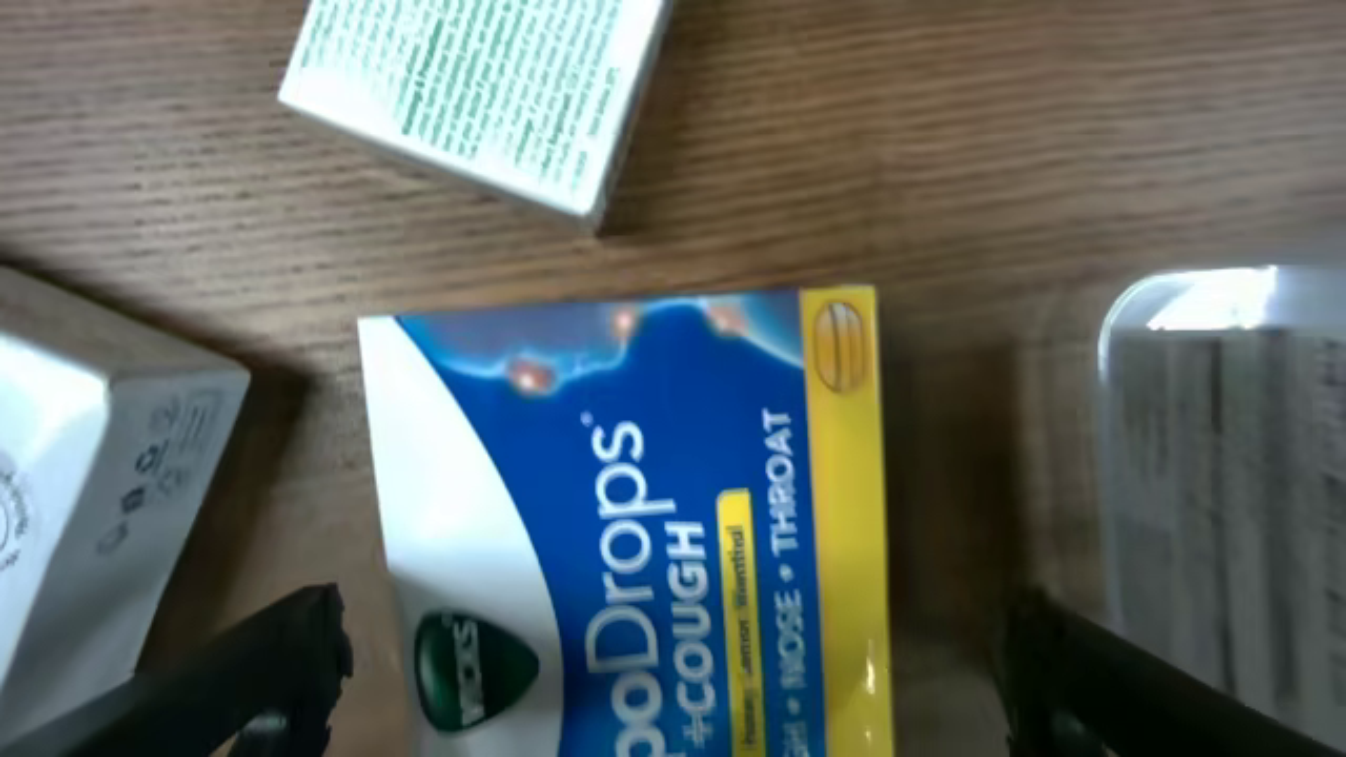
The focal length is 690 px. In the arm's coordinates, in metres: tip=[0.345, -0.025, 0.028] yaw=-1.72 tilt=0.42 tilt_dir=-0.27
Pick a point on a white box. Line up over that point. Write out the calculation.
White box: pixel (118, 398)
Spot straight below the gripper: (665, 596)
Gap right in the picture ≈ -0.076 m
Gap up in the picture ≈ 0.030 m
Picture right, in the arm's axes = (cos(yaw), sin(yaw)) = (cos(-1.72), sin(-1.72)) = (-0.149, -0.989)
Picture up, in the arm's axes = (-sin(yaw), cos(yaw)) = (0.989, -0.149)
Move = gap right * picture right + gap up * picture up = -0.076 * (-0.149, -0.989) + 0.030 * (0.989, -0.149) = (0.041, 0.071) m
Target = tip + move = (0.345, -0.025) + (0.041, 0.071) = (0.386, 0.046) m
Length of the move = sqrt(0.041^2 + 0.071^2) = 0.082 m
Already lined up (within 0.02 m)? 0.082 >= 0.02, so no
